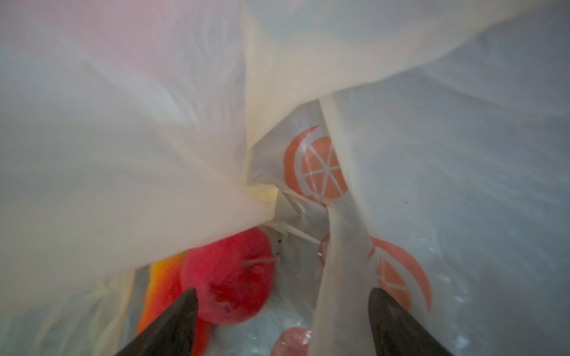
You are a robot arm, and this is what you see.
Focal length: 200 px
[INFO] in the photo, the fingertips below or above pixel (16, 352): Above.
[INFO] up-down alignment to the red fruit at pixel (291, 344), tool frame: Down 66 millimeters.
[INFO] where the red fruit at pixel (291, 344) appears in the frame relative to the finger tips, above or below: Below.
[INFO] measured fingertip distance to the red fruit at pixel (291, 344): 67 millimeters.
